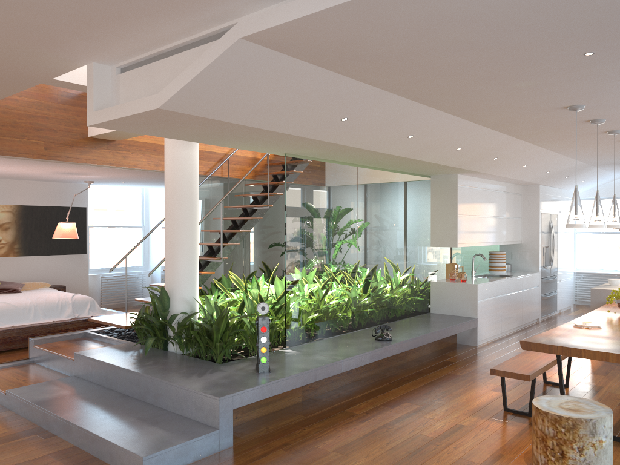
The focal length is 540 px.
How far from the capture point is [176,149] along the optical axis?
16.7ft

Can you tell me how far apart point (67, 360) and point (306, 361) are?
7.64 ft

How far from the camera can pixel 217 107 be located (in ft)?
11.3

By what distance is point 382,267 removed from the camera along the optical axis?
652cm

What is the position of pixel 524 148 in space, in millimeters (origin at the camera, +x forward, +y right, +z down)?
(6388, 2546, -998)

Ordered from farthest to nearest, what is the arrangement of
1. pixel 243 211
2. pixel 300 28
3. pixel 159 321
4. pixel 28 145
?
pixel 243 211 → pixel 28 145 → pixel 159 321 → pixel 300 28

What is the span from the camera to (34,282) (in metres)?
8.51

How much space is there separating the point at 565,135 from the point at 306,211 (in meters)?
2.88

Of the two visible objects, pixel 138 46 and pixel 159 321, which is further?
pixel 159 321

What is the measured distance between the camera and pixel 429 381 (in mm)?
5399

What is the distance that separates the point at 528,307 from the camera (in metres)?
8.50

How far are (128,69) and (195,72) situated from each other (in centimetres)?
103

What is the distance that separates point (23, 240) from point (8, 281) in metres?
0.70

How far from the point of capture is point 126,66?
3.81 meters

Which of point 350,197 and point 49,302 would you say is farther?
point 49,302

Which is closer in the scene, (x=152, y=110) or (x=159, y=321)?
(x=152, y=110)

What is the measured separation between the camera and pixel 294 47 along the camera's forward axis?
2942mm

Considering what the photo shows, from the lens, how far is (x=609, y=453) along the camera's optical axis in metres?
3.25

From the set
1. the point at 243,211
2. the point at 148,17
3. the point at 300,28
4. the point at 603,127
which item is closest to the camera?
the point at 300,28

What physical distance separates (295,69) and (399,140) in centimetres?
197

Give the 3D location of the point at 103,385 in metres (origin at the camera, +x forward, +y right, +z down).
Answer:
(4.70, -1.81, 1.34)

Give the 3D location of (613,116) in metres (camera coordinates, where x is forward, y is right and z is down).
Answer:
(4.75, 2.69, -1.03)

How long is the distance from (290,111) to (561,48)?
1738 mm
